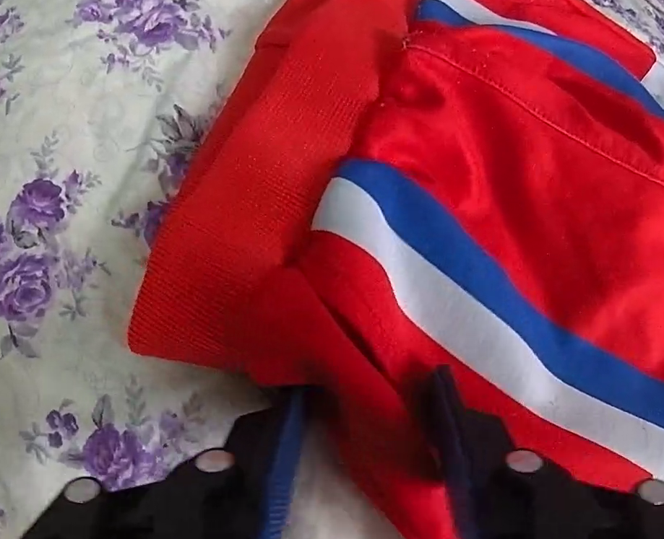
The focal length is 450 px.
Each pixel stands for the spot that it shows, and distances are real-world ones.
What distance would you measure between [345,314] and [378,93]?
0.075 m

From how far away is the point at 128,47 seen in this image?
0.431 ft

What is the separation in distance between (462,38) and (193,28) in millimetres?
101

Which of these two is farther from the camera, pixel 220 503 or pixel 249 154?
pixel 249 154

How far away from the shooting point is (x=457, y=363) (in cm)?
11.7

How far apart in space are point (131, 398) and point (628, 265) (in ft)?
0.561

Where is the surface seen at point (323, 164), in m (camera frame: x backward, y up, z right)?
(-0.126, 0.030, -0.003)

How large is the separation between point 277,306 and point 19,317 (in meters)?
0.077

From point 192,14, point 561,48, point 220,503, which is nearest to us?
point 220,503

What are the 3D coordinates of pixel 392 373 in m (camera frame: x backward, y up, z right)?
(-0.106, -0.026, 0.015)

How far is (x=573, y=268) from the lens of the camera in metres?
0.141

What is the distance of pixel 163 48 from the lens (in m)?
0.137

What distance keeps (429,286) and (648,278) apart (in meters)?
0.094

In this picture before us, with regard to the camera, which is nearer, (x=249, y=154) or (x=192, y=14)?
(x=249, y=154)

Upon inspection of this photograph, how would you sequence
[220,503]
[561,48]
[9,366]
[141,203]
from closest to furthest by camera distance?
[220,503], [9,366], [141,203], [561,48]

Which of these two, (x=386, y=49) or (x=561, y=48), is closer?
(x=386, y=49)

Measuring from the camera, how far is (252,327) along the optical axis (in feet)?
0.342

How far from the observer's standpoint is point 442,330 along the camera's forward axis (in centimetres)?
11.9

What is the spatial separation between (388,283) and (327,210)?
2.5 centimetres

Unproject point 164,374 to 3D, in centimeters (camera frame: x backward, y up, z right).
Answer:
(-11.4, -2.9, -4.6)

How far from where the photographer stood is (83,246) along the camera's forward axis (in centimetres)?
11.6

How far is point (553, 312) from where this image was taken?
140 mm

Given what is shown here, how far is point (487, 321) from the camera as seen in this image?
124mm
